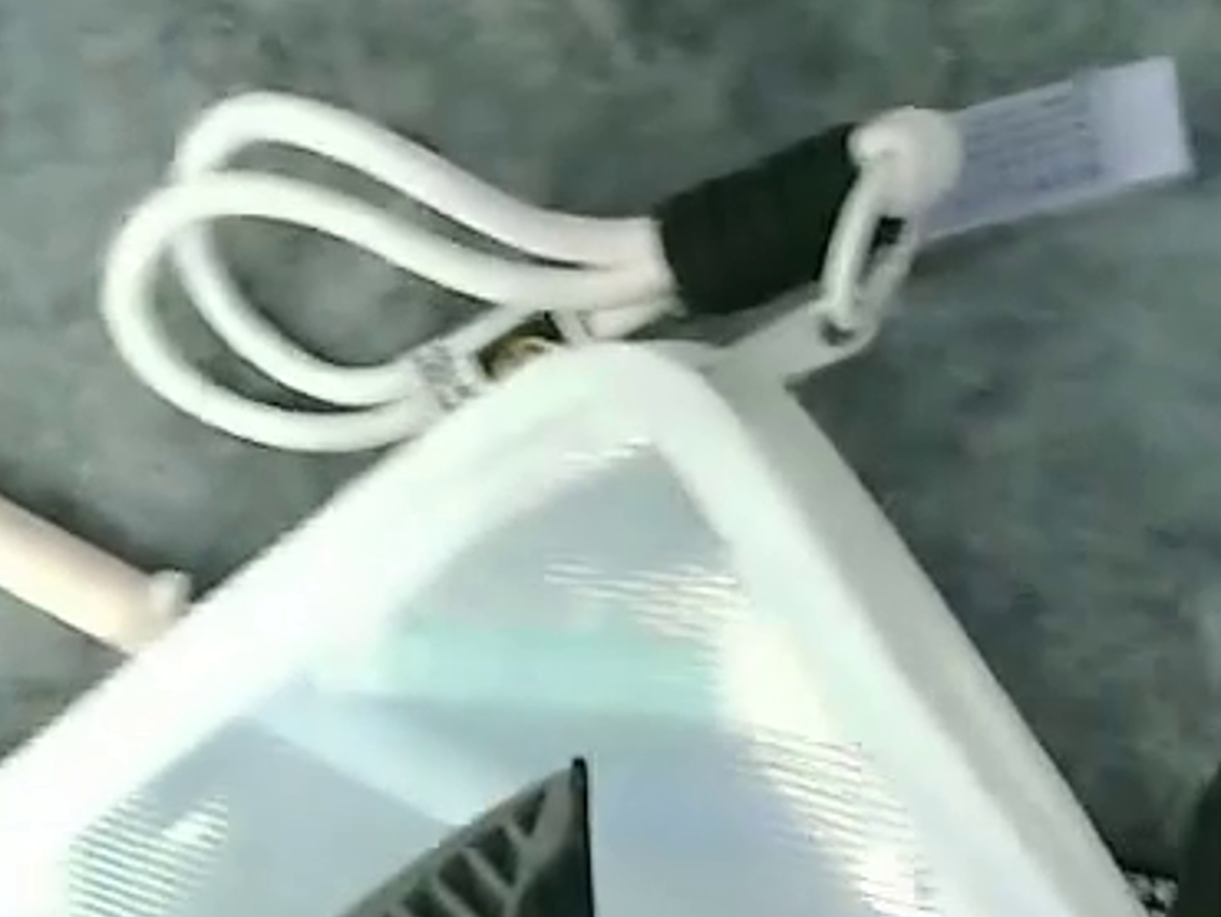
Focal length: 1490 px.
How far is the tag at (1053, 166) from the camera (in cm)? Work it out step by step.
Real span ≈ 1.6 cm
Endpoints: (1033, 91), (1065, 209)
Span in pixels = √((1065 − 1033)² + (209 − 91)²) = 122 px
Depth = focal length × real span ÷ span in pixels = 1490 × 1.6 ÷ 122 = 19.5 cm
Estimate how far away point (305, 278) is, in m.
0.218
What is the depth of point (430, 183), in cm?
20.1
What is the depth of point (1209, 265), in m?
0.210
